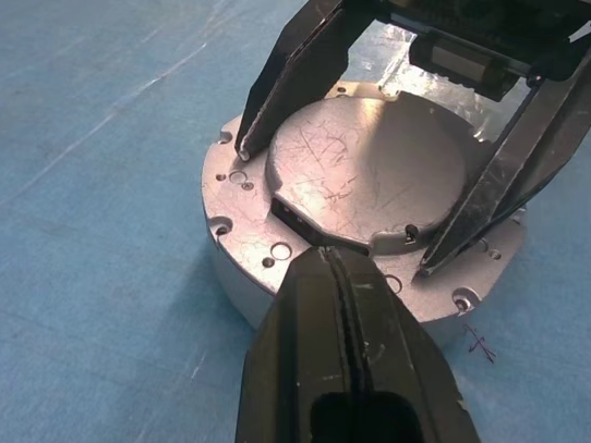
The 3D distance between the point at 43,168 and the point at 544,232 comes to 0.212 m.
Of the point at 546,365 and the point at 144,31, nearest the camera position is the point at 546,365.
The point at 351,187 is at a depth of 0.113 m.
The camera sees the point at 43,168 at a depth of 0.180 m.
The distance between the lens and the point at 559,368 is 0.138 m.
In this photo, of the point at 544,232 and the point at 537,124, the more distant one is the point at 544,232.
